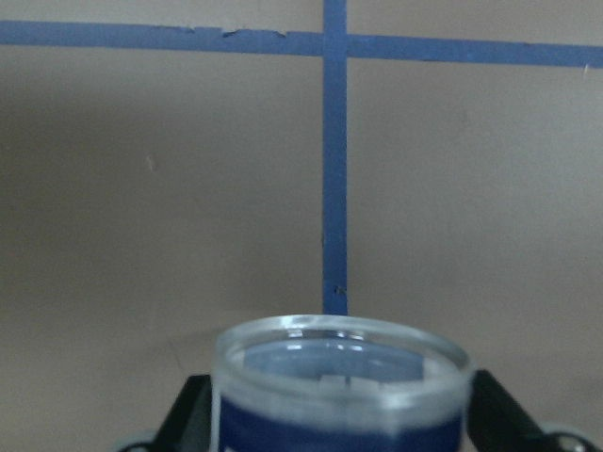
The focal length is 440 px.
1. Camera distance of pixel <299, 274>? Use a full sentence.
From the lens, pixel <299, 274> is about 176 millimeters away.
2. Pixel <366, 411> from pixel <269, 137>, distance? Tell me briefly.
Straight-line distance, pixel <366, 411> to pixel <269, 137>: 107 millimeters.
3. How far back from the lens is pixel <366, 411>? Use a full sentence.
Relative to the camera, pixel <366, 411> sits at a depth of 140 millimeters.
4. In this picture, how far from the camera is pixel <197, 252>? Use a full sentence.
Relative to the camera, pixel <197, 252> sits at a depth of 173 millimeters.
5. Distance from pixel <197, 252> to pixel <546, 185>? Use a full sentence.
The actual distance between pixel <546, 185> and pixel <197, 252> is close to 148 millimeters.
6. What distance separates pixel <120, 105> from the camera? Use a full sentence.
From where the picture was taken, pixel <120, 105> is about 173 millimeters away.
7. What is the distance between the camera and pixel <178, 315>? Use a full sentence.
Along the camera's viewing axis, pixel <178, 315> is 172 millimeters out.
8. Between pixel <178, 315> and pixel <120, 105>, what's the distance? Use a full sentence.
The distance from pixel <178, 315> to pixel <120, 105> is 86 millimeters.
